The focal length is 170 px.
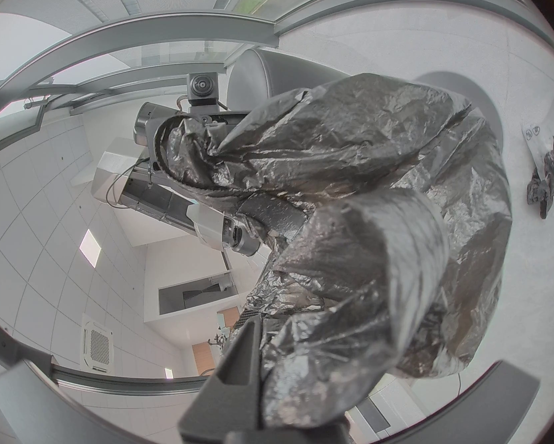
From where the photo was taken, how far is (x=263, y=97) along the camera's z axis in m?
0.287

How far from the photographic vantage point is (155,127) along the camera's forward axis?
11.6 centimetres

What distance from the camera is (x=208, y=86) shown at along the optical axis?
13.0cm

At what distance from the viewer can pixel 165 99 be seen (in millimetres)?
2535

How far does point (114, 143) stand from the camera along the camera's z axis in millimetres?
190

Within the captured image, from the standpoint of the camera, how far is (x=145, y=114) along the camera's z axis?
0.551 ft

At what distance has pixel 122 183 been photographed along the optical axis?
0.688 ft

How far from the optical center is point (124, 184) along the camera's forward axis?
0.702 ft

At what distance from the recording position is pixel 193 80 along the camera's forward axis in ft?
0.397
